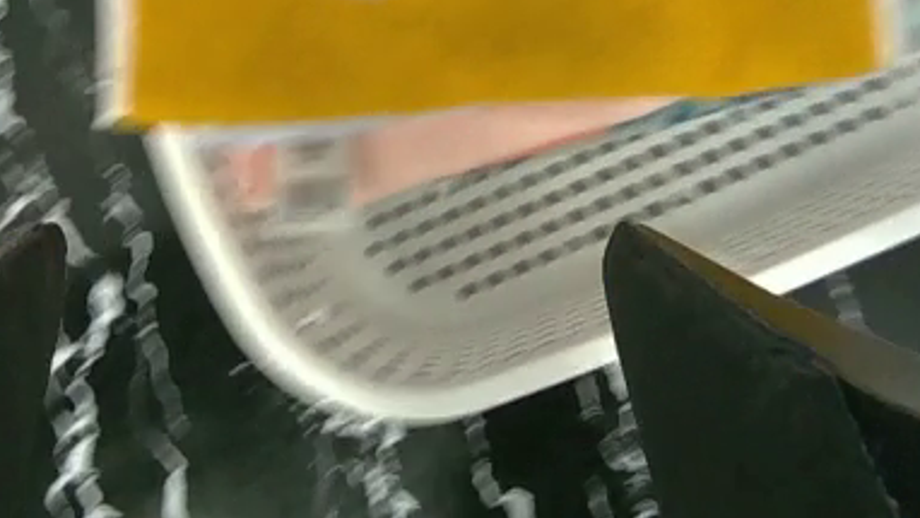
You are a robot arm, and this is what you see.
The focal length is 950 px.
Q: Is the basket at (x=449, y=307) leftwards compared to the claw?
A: nope
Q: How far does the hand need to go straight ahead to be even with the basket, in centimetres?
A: Approximately 11.6 centimeters.
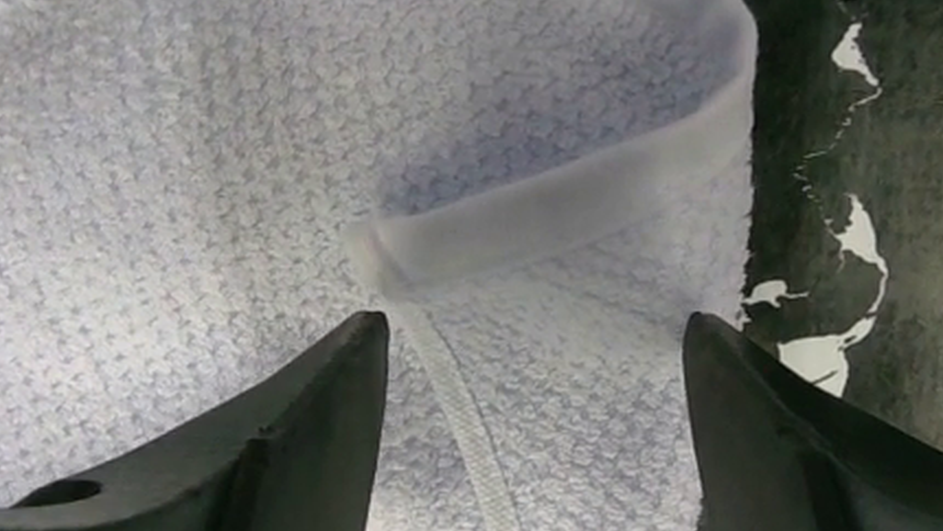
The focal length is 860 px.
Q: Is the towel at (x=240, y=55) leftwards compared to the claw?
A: yep
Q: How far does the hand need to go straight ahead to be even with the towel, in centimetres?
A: Approximately 4.4 centimeters.
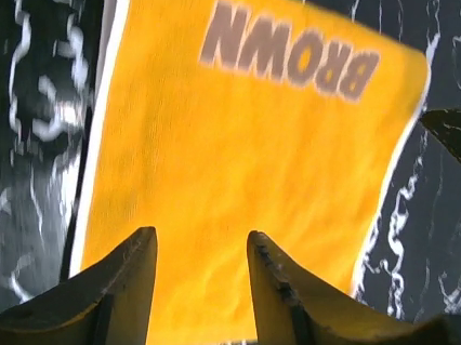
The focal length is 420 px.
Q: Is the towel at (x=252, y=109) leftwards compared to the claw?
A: nope
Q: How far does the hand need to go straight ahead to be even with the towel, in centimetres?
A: Approximately 13.6 centimeters.
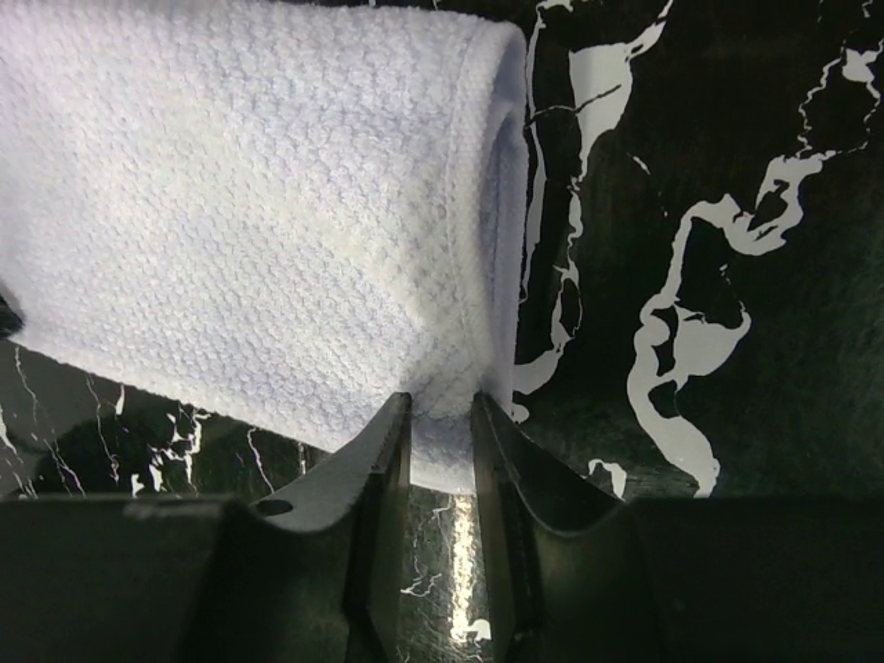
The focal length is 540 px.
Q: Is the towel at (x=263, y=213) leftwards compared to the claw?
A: yep
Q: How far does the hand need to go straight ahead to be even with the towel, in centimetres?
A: Approximately 3.6 centimeters.
